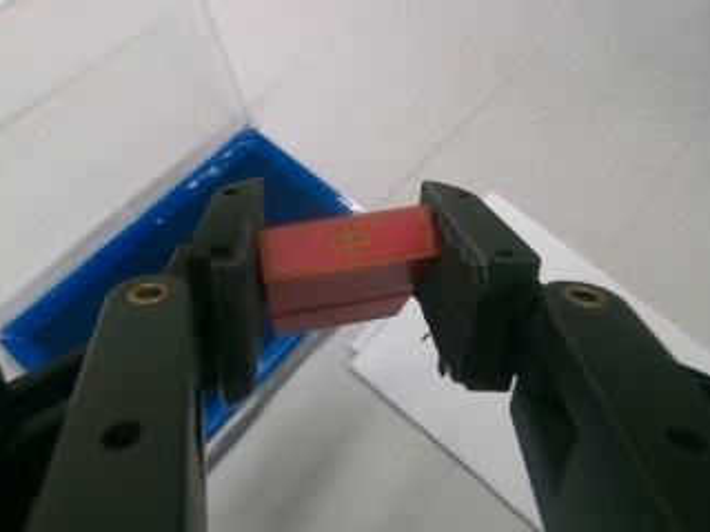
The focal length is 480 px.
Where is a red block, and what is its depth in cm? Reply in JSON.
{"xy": [345, 264], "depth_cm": 9.5}
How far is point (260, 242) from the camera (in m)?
0.096
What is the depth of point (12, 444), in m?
0.062
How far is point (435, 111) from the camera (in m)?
0.247
